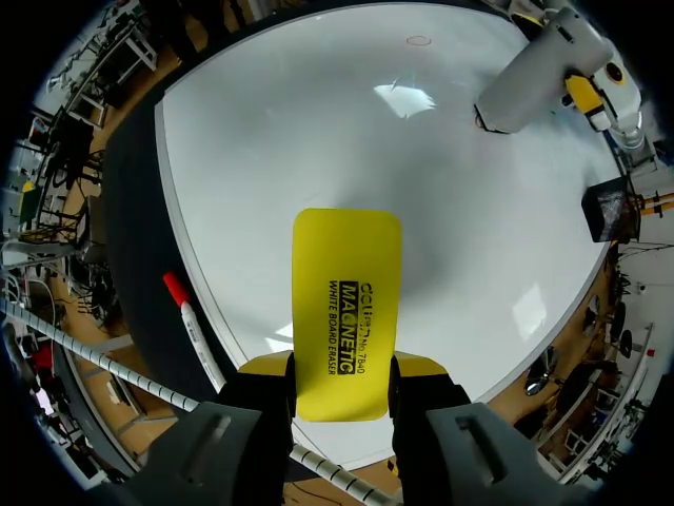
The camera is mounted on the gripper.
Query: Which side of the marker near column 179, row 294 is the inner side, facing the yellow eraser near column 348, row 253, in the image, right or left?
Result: right
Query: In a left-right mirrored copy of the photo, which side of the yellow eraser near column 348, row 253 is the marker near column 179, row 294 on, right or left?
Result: right
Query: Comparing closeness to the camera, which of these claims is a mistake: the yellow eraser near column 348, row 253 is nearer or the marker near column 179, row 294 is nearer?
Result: the marker is nearer
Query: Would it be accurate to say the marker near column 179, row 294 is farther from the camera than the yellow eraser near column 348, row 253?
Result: yes
